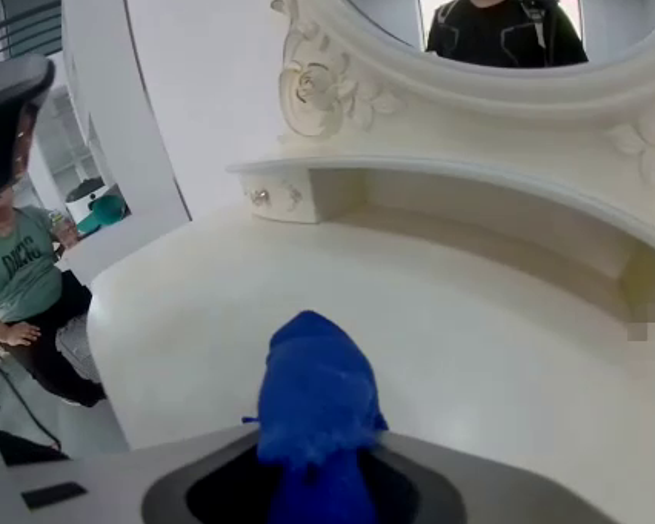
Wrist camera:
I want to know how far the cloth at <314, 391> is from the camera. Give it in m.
Estimated at 0.079 meters.
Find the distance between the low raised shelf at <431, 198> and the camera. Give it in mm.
Approximately 313 millimeters.
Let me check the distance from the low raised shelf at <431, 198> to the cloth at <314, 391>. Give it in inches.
That's roughly 12.2 inches.
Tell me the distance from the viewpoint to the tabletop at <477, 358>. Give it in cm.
Roughly 12.7 centimeters.
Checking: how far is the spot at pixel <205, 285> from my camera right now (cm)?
Somewhere near 23.3 centimeters.
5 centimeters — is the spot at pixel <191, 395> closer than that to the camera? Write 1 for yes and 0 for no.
0
